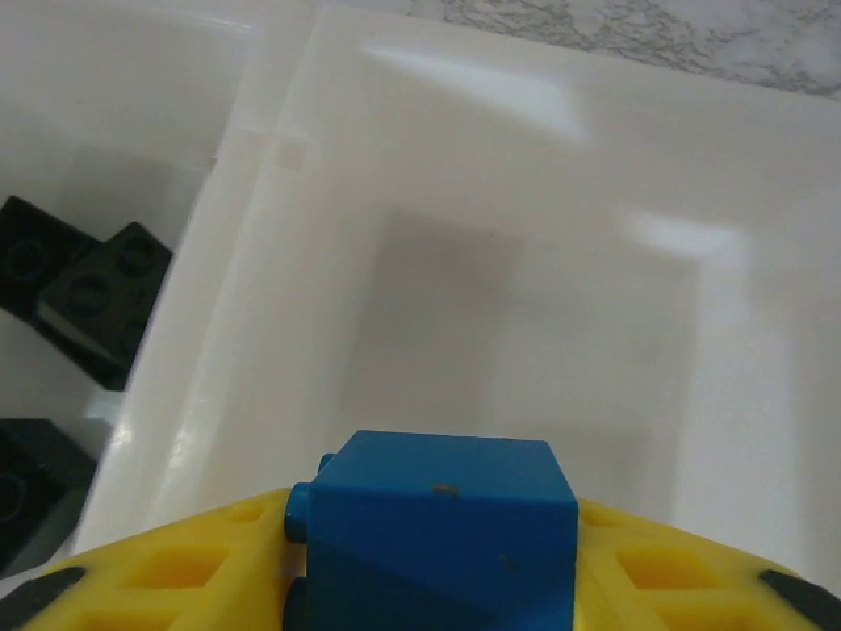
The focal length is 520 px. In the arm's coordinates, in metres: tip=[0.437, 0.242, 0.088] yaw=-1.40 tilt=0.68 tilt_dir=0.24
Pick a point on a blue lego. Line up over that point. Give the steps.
Blue lego: pixel (442, 533)
Where the gripper would land: (423, 519)
Offset right in the picture ~ 0.004 m
Offset up in the picture ~ 0.001 m
Picture right, in the arm's axes = (cos(yaw), sin(yaw)) = (cos(-1.40), sin(-1.40)) = (0.170, -0.985)
Picture up, in the arm's axes = (-sin(yaw), cos(yaw)) = (0.985, 0.170)
Move = offset right * picture right + offset up * picture up = 0.004 * (0.170, -0.985) + 0.001 * (0.985, 0.170) = (0.002, -0.004) m
Target = tip + move = (0.437, 0.242) + (0.002, -0.004) = (0.439, 0.238) m
Length of the move = sqrt(0.002**2 + (-0.004)**2) = 0.004 m
Lined up to begin with (within 0.02 m)? 0.004 < 0.02, so yes
